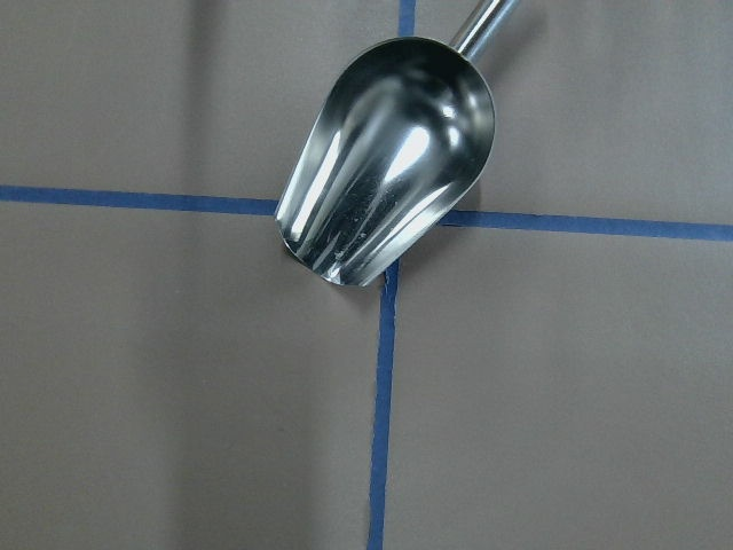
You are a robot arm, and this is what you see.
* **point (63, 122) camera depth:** 34 cm.
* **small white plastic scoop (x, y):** Can't see any small white plastic scoop.
